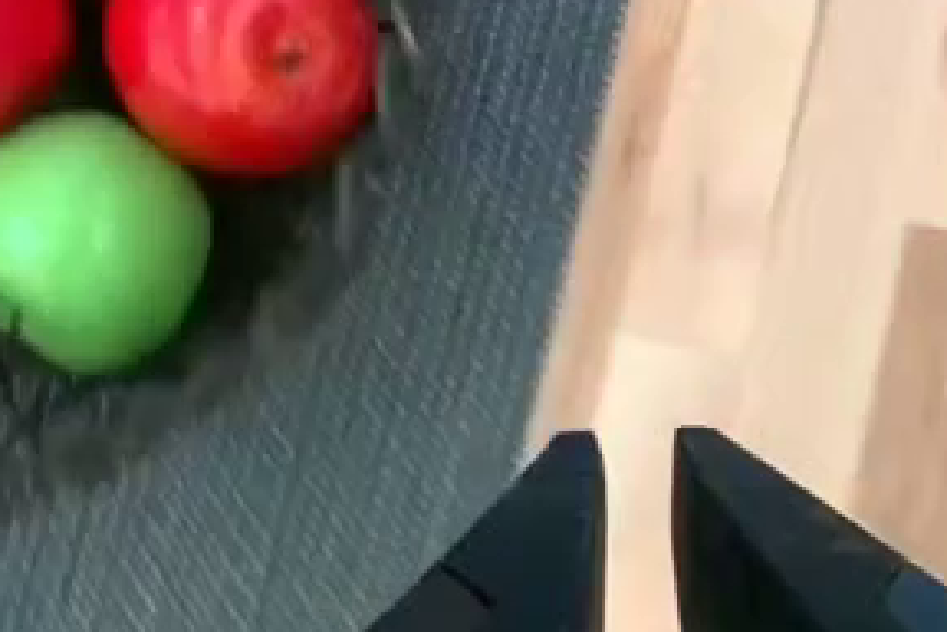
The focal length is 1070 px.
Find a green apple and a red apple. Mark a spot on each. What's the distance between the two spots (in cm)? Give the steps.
Green apple: pixel (73, 218), depth ≈ 30.9 cm
Red apple: pixel (241, 21), depth ≈ 30.1 cm
Difference across the image ≈ 7.5 cm
Depth difference = 30.9 − 30.1 = 0.8 cm
Straight-line distance = √(difference across the image² + depth difference²) = √(7.5² + 0.8²) = 7.5 cm
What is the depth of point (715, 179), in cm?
36.8
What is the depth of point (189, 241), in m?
0.33
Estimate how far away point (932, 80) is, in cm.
36.3
